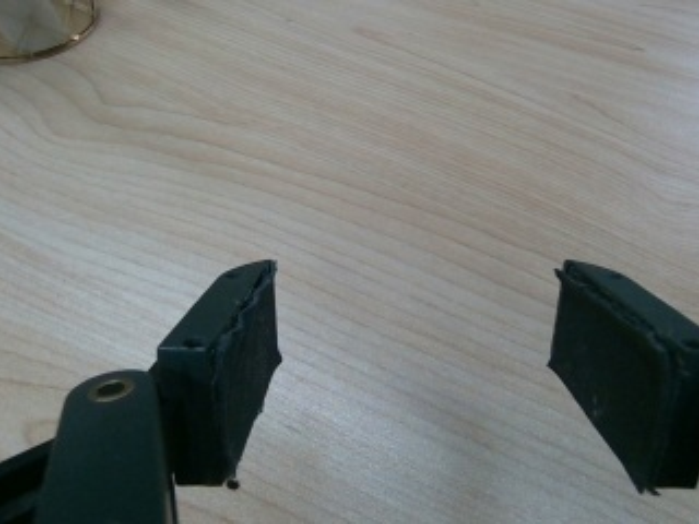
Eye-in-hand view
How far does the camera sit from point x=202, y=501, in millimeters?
128 mm
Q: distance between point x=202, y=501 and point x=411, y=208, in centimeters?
11.9 cm
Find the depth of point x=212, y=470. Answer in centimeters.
7.5 cm
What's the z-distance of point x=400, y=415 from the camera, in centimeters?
13.9 cm
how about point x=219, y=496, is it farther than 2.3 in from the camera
Yes
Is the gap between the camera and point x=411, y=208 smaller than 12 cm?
No
